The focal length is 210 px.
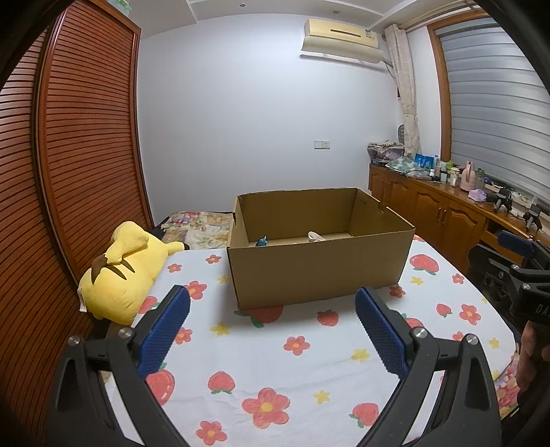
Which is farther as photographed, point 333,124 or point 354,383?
point 333,124

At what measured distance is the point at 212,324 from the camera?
300 mm

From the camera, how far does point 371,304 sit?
0.09m

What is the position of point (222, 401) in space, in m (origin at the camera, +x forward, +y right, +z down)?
(0.184, -0.060, 0.208)

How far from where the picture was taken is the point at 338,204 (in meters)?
0.51

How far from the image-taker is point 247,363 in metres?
0.24

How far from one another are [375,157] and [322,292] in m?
2.18

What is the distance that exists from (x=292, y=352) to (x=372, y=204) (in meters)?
0.35

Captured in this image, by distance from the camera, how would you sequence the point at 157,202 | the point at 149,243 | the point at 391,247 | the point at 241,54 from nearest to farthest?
1. the point at 391,247
2. the point at 149,243
3. the point at 241,54
4. the point at 157,202

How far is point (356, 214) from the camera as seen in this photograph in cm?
50.1

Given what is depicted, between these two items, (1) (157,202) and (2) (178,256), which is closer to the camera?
(2) (178,256)

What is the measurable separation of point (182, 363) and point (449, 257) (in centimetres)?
164.9

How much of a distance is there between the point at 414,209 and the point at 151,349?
1920 mm

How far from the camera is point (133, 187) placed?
98.7 cm

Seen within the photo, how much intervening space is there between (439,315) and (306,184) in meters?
2.05

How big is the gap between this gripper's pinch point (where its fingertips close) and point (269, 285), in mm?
185

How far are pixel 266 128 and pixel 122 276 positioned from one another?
1.85 meters

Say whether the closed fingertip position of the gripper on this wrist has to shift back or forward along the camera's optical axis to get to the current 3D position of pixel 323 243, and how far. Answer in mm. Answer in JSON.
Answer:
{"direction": "forward", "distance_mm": 151}

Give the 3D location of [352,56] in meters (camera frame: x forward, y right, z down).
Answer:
(1.567, 0.844, -1.809)

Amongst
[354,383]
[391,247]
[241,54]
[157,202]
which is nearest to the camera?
[354,383]

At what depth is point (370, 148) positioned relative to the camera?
6.612ft

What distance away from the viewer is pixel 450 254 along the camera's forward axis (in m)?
1.10

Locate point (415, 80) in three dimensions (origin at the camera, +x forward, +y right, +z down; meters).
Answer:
(1.416, 1.486, -1.544)

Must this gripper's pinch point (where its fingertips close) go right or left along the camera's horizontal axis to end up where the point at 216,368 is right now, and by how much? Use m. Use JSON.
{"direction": "left", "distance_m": 0.075}

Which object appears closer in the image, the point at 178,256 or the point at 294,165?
the point at 178,256

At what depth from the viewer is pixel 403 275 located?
370 millimetres

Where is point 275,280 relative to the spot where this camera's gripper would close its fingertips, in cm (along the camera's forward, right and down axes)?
(17.4, 0.4, 4.3)
